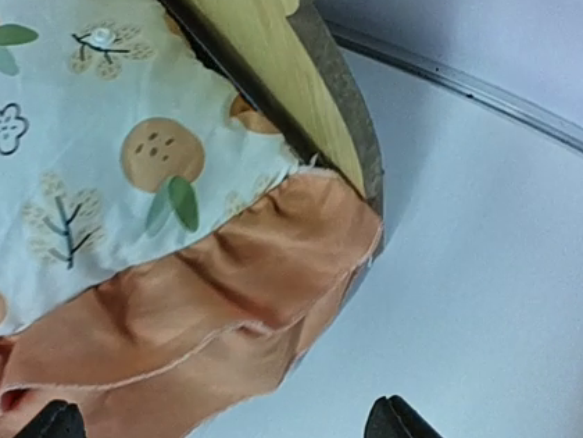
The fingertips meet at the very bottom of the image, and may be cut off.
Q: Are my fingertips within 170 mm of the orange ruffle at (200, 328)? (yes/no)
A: yes
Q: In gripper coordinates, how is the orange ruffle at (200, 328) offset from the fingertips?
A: left: 10 mm, down: 48 mm and forward: 81 mm
